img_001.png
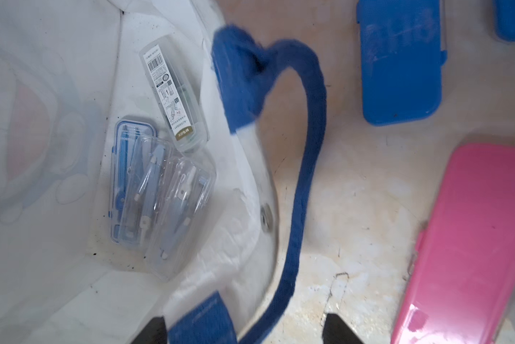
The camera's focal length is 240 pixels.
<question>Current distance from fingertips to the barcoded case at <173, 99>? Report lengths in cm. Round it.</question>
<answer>24 cm</answer>
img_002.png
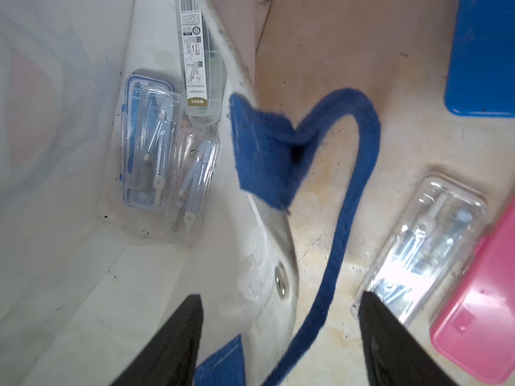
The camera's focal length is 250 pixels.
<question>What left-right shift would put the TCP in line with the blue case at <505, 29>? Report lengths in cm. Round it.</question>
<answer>15 cm to the right</answer>
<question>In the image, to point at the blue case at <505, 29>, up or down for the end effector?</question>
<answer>up</answer>
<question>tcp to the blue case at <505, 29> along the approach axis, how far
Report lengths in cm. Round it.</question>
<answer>12 cm</answer>
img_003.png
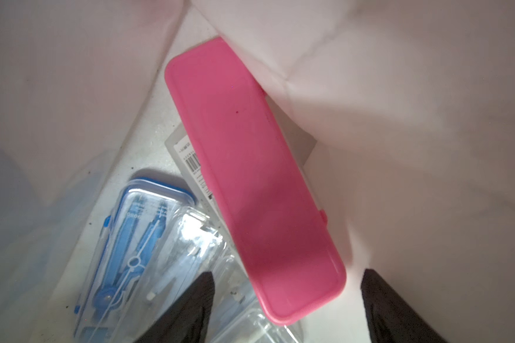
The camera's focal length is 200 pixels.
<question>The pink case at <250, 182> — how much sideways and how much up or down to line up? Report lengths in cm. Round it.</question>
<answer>2 cm to the left, 4 cm up</answer>
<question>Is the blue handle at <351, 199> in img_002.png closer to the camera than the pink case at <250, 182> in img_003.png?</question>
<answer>no</answer>
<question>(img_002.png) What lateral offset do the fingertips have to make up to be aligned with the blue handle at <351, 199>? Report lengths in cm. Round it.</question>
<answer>7 cm to the right</answer>
